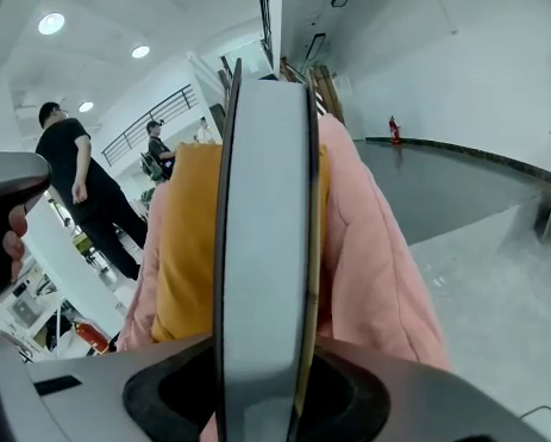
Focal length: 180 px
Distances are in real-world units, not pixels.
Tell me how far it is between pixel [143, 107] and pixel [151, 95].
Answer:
1.7 feet.
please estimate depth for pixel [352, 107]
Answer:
13.0 feet.
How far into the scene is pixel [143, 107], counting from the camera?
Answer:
16.2 feet.
